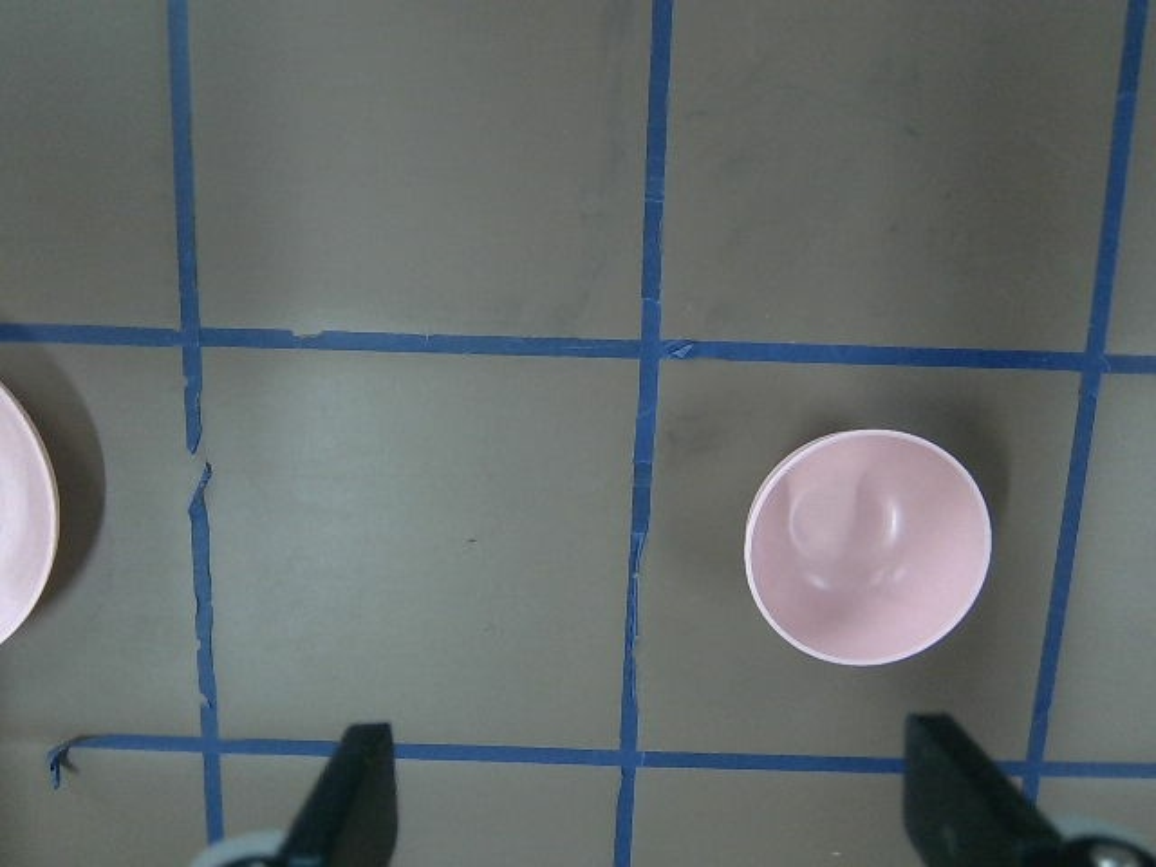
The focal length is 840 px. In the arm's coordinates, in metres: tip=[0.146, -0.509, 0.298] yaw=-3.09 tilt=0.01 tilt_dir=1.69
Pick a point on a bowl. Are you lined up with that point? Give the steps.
Bowl: pixel (869, 524)
Where the gripper would land: (608, 479)
Error right in the image ≈ 0.142 m
Error up in the image ≈ -0.027 m
Image right, in the arm's axes = (cos(yaw), sin(yaw)) = (cos(-3.09), sin(-3.09)) = (-0.999, -0.052)
Image up, in the arm's axes = (-sin(yaw), cos(yaw)) = (0.052, -0.999)
Move = error right · image right + error up · image up = 0.142 · (-0.999, -0.052) + (-0.027) · (0.052, -0.999) = (-0.143, 0.020) m
Goal = tip + move = (0.146, -0.509) + (-0.143, 0.020) = (0.003, -0.489) m
Distance to move = √((-0.143)² + 0.020²) = 0.144 m
Lined up (within 0.02 m)? 0.144 ≥ 0.02, so no
